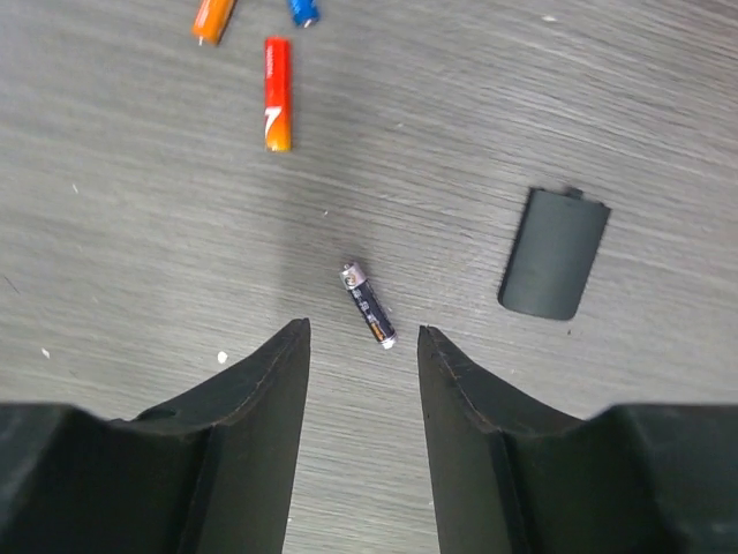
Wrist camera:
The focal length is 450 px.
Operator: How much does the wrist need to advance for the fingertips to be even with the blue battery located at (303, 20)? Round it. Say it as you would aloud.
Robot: ten centimetres
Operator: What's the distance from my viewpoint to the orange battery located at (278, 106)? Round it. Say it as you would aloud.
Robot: eighteen centimetres
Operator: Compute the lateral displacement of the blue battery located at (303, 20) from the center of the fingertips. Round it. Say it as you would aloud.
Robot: two centimetres left
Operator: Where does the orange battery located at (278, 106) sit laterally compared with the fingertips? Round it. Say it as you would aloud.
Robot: three centimetres left
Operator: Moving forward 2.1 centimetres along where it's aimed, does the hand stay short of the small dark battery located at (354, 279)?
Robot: yes
